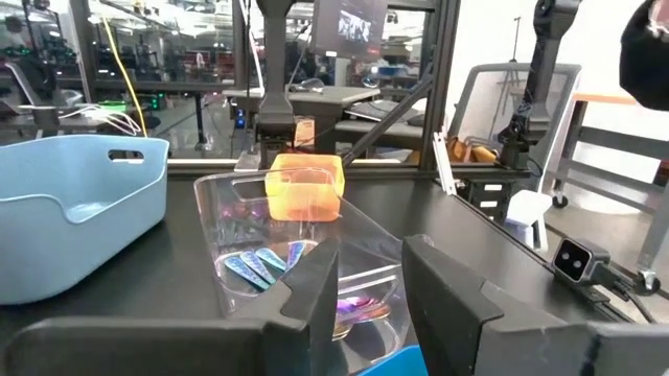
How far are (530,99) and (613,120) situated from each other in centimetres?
229.3

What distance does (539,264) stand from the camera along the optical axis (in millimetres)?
466

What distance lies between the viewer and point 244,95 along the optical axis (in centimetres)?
119.6

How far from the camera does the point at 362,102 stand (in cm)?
133.0

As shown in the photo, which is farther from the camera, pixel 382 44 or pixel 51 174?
pixel 382 44

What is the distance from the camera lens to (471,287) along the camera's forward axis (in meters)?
0.071

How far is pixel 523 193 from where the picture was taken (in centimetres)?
102.5

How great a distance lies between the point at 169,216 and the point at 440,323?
1.849ft

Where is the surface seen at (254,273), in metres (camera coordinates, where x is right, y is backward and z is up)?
(-0.102, -0.415, -0.100)

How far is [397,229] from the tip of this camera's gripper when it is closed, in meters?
0.455

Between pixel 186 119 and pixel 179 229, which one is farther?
pixel 186 119

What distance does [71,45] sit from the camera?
2869mm

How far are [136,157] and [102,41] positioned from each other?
3340 millimetres

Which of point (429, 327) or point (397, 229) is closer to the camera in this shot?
point (429, 327)

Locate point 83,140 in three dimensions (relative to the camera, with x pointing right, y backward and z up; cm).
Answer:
(-41.3, -54.3, 8.3)

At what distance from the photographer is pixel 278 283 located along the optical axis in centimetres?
7.2

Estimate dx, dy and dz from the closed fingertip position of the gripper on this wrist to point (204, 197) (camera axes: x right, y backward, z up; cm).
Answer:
(-17.1, -29.9, 1.1)

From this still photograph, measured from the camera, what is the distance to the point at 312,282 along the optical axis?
0.072m

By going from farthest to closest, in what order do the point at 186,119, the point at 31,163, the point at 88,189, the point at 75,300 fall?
the point at 186,119, the point at 88,189, the point at 31,163, the point at 75,300

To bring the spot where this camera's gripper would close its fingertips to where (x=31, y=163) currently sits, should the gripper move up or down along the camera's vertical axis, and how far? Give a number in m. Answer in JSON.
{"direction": "up", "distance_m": 0.060}

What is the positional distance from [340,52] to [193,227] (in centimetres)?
88.6

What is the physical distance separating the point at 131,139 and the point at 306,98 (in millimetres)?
703

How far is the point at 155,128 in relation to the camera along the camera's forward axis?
3.378 meters

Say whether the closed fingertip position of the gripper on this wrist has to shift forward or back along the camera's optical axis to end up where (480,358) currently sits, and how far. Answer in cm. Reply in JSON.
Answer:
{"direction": "back", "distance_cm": 5.0}

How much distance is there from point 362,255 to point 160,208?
315 mm

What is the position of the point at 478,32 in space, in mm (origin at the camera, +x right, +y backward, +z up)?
(1342, -3200, 1512)

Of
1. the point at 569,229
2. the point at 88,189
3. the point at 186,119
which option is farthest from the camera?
the point at 186,119
